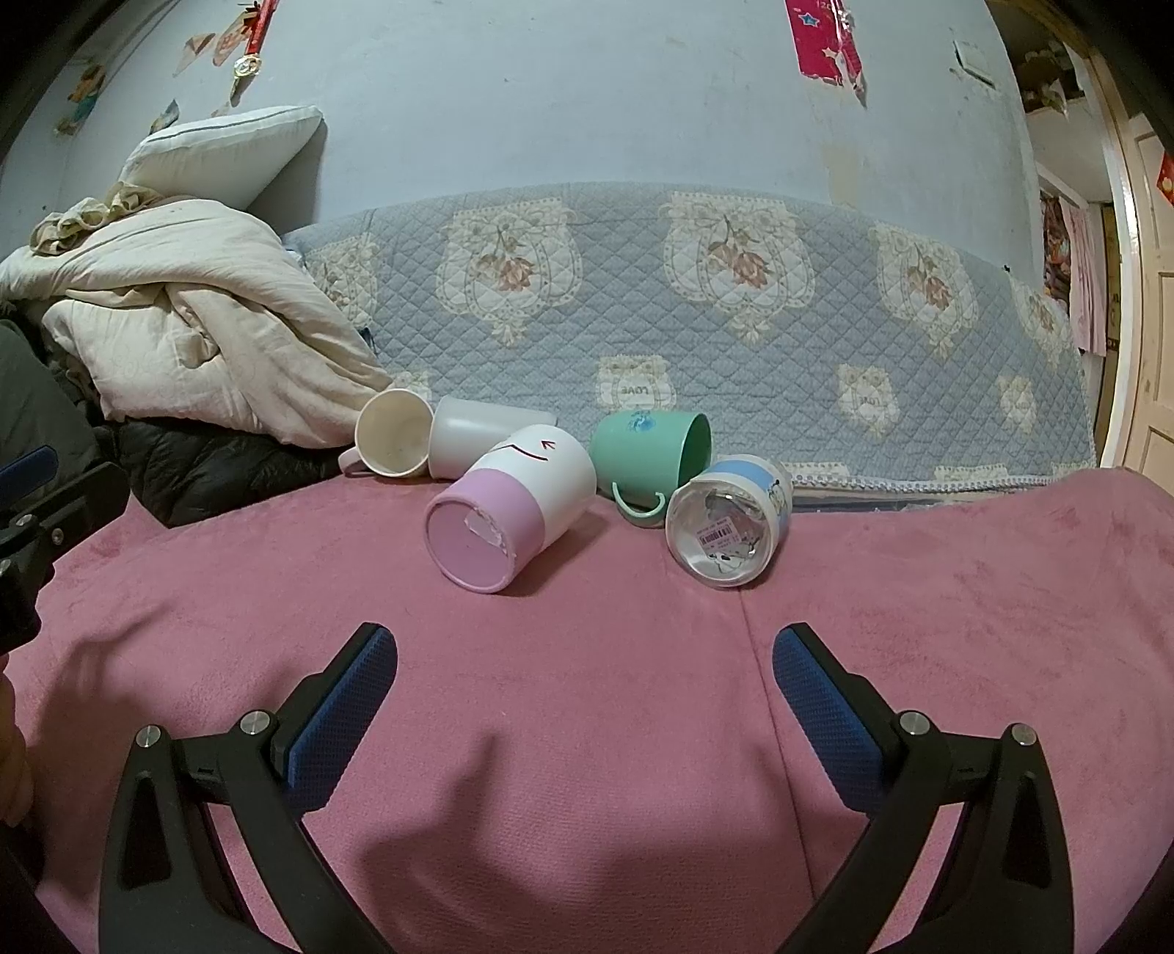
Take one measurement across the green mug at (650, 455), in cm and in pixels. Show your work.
True size: about 9.9 cm
Endpoints: (650, 411), (650, 526)
Apparent size = 526 - 411 = 115 px
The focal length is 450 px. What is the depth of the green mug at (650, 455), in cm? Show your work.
Distance = focal length * true size / apparent size = 450 * 9.9 / 115 = 38.7 cm
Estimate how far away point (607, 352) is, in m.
0.513
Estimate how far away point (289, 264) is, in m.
0.367
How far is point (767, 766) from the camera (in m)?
0.164
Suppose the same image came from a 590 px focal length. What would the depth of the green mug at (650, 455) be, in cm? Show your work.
Distance = focal length * true size / apparent size = 590 * 9.9 / 115 = 50.8 cm
